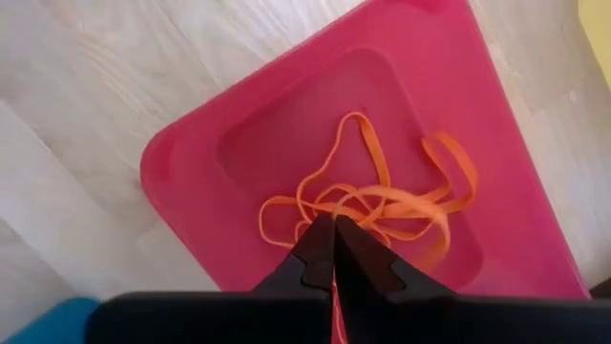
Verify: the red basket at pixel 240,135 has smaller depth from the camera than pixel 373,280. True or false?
False.
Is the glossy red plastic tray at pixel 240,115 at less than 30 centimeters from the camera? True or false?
True.
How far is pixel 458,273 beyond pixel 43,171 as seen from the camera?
by 3.0 centimeters
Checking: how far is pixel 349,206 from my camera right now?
Pixel 349,206 sits about 18.0 centimeters away.
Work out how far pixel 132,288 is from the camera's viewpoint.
18.6 centimeters.
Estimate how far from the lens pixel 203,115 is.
16.0 centimeters from the camera.
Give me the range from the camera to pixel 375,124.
The depth is 17.4 centimeters.
